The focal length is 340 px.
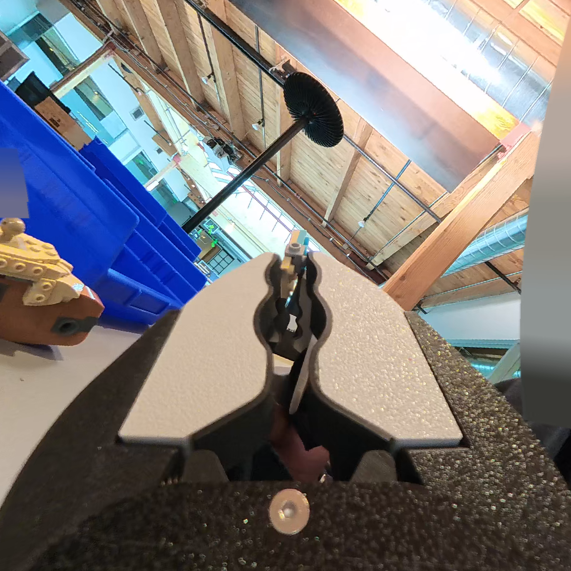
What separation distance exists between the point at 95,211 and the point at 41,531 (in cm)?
30.5

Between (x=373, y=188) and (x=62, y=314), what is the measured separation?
16.387ft

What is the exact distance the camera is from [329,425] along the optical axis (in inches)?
2.75

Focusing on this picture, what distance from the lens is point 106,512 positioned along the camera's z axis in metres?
0.050

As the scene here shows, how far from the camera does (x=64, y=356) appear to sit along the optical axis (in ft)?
0.793

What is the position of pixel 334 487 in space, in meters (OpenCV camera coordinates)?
(0.008, 0.031, 0.052)

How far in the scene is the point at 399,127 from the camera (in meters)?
2.224

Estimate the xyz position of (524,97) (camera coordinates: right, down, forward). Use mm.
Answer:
(1198, -940, 1641)

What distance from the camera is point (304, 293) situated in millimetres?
158

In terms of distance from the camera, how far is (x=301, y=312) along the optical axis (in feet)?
0.567

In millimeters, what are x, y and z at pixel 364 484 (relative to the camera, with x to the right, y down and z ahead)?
(12, 31, 52)

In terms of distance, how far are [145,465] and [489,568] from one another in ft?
0.176

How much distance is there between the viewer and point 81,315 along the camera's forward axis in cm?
22.9

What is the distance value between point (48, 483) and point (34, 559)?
1.1 centimetres

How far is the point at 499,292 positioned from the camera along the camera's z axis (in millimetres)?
3927

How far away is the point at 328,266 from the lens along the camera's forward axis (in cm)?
11.4

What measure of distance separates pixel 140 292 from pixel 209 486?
33.1 cm
